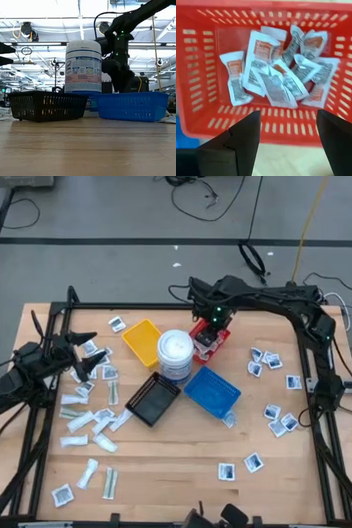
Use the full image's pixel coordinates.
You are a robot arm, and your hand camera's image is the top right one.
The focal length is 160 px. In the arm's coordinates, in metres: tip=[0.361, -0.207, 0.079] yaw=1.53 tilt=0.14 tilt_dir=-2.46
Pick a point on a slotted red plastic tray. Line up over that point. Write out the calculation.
Slotted red plastic tray: pixel (184, 73)
Going straight down, the gripper lands at: (288, 92)
Offset right in the image ≈ -0.088 m
Offset up in the image ≈ 0.024 m
Image right, in the arm's axes = (cos(yaw), sin(yaw)) = (cos(1.53), sin(1.53)) = (0.041, 0.999)
Image up, in the arm's axes = (-sin(yaw), cos(yaw)) = (-0.999, 0.041)
Move = offset right × image right + offset up × image up = -0.088 × (0.041, 0.999) + 0.024 × (-0.999, 0.041) = (-0.028, -0.087) m
Target = tip + move = (0.361, -0.207) + (-0.028, -0.087) = (0.333, -0.294) m
Distance to move = √((-0.028)² + (-0.087)²) = 0.091 m
Lined up before the move (within 0.02 m)? 0.091 ≥ 0.02, so no
